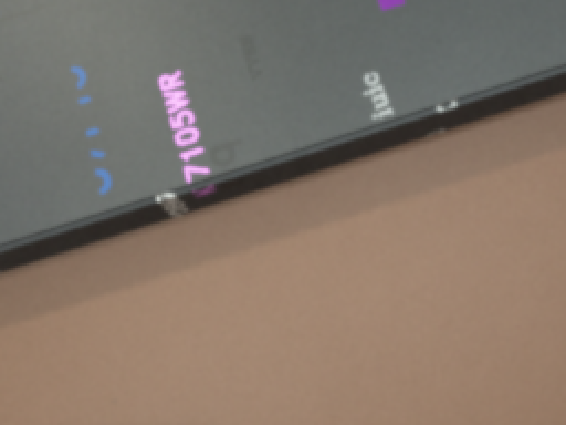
Prompt: Tell me the distance from the camera to the book @ (x=105, y=36). In inches, please.
Response: 4.2 inches.

Prompt: What is the distance between the camera and pixel (x=82, y=295)? In inches, please.
Response: 4.1 inches.

Prompt: More than 8 inches between the camera and pixel (x=244, y=249)?
Response: Nope.

Prompt: the depth at pixel (x=116, y=111)? In inches, please.
Response: 4.0 inches.

Prompt: How distant is the book @ (x=105, y=36) from pixel (x=116, y=111)? In inches, please.
Response: 0.7 inches.

Prompt: Is pixel (x=472, y=350) nearer than 6.1 inches to the camera or not?
Response: Yep.

Prompt: How far back from the lens is pixel (x=421, y=40)? In inches, please.
Response: 4.0 inches.

